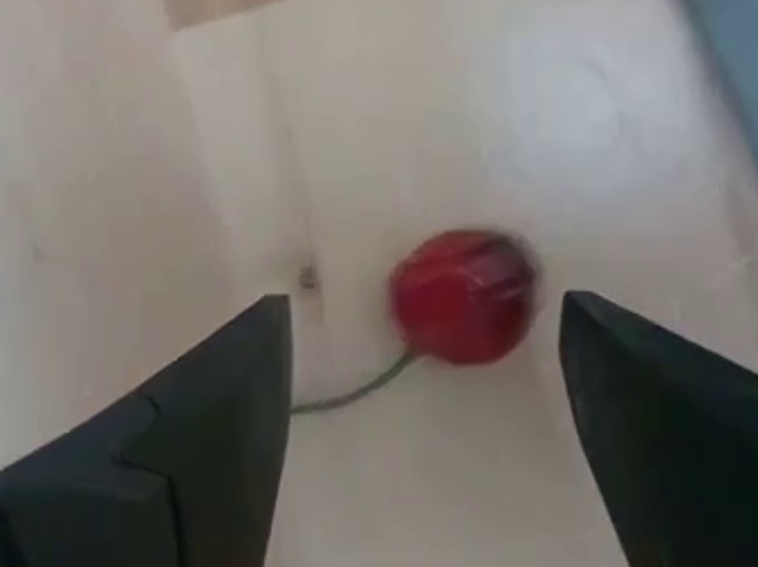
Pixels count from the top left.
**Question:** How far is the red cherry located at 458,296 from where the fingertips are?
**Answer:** Around 1 centimetre

